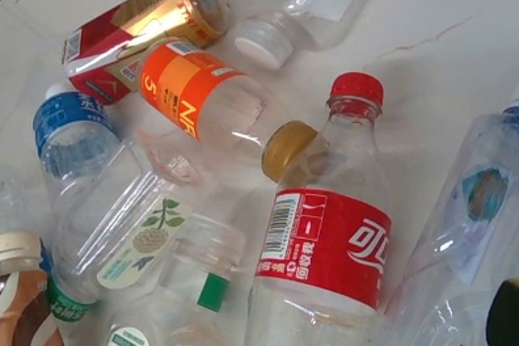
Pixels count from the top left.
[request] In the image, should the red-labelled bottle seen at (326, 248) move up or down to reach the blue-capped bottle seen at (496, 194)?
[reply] Up
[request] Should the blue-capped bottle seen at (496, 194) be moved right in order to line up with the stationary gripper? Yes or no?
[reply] No
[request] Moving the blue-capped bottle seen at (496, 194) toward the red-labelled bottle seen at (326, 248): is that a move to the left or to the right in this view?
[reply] Left
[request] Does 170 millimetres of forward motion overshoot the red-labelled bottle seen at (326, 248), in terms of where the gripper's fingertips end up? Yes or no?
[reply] Yes
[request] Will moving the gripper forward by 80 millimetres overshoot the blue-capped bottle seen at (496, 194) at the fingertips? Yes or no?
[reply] No
